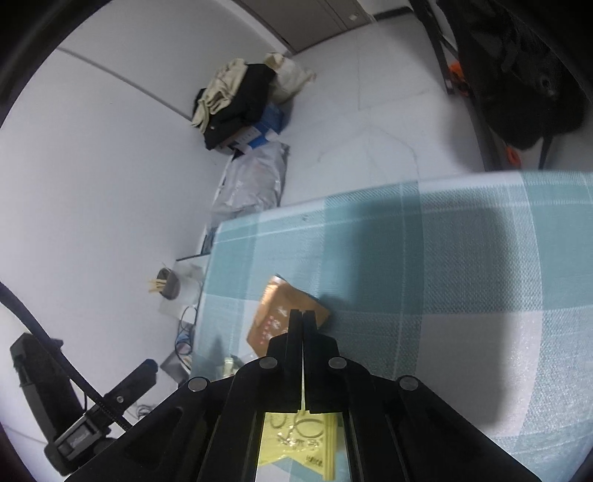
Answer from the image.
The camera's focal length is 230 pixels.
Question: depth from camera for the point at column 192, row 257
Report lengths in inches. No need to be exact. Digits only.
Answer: 31

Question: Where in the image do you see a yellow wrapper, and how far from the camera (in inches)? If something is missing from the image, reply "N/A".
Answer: column 297, row 441, 4 in

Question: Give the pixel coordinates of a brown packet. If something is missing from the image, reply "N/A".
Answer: column 278, row 314

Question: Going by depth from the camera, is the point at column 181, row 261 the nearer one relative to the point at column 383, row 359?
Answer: nope

